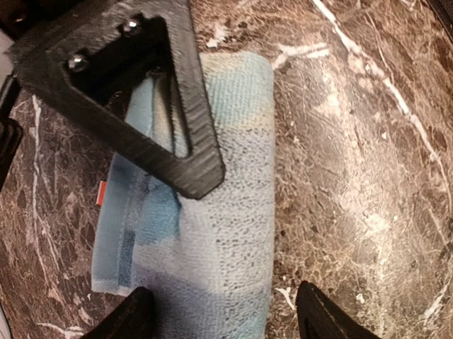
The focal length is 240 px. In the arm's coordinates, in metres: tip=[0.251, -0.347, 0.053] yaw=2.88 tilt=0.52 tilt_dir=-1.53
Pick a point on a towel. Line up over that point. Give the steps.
Towel: pixel (202, 253)
Going straight down, the gripper lands at: (226, 298)
Offset right in the picture ~ -0.005 m
Offset up in the picture ~ 0.025 m
Picture right, in the arm's axes = (cos(yaw), sin(yaw)) = (cos(2.88), sin(2.88)) = (-0.966, 0.259)
Picture up, in the arm's axes = (-sin(yaw), cos(yaw)) = (-0.259, -0.966)
Move = offset right * picture right + offset up * picture up = -0.005 * (-0.966, 0.259) + 0.025 * (-0.259, -0.966) = (-0.002, -0.025) m
Goal = tip + move = (0.251, -0.347) + (-0.002, -0.025) = (0.249, -0.372) m
Distance to move = sqrt((-0.002)**2 + (-0.025)**2) = 0.025 m
Already lined up (within 0.02 m)? 0.025 >= 0.02, so no
